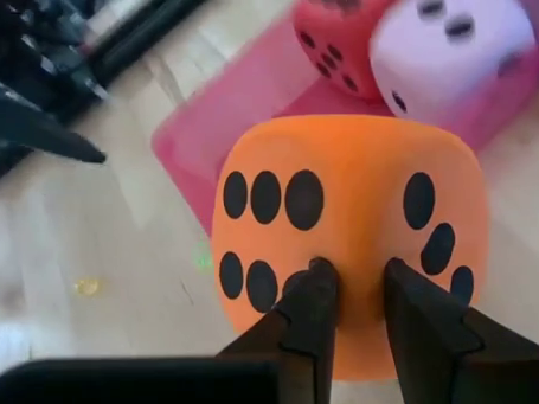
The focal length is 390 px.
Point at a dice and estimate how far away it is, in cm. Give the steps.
Pixel: (448, 43)
Edge pixels: (372, 62), (514, 62)
Size in pixels = 514 - 372 = 142 px
Physical size ≈ 8.3 cm
Depth = focal length * physical size / size in pixels = 390 * 8.3 / 142 = 22.8 cm
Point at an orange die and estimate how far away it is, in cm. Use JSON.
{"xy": [353, 190], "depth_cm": 9.9}
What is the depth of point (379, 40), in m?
0.238
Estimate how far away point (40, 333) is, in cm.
35.8
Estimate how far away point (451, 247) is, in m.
0.124
